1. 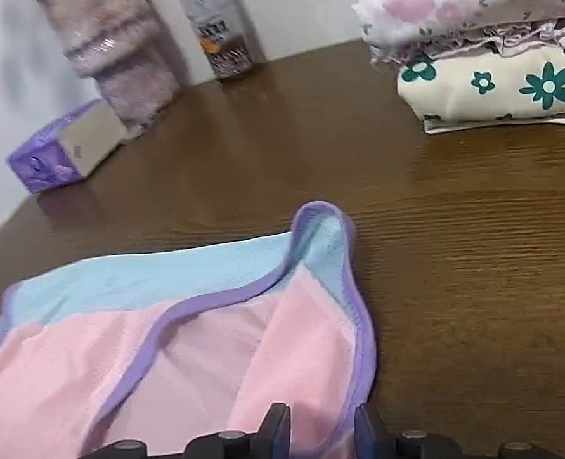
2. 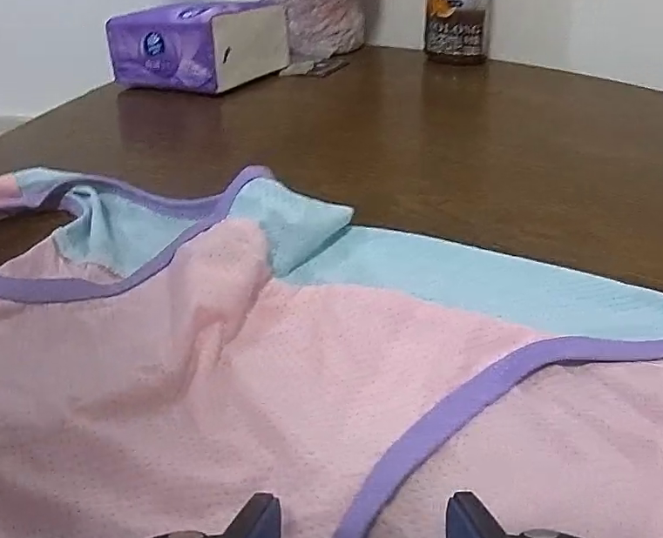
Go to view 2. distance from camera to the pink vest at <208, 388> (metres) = 0.211
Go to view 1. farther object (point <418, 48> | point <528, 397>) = point <418, 48>
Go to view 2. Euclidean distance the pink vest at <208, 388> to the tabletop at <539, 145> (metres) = 0.295
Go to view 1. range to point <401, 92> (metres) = 0.289
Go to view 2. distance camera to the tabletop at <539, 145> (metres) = 0.412
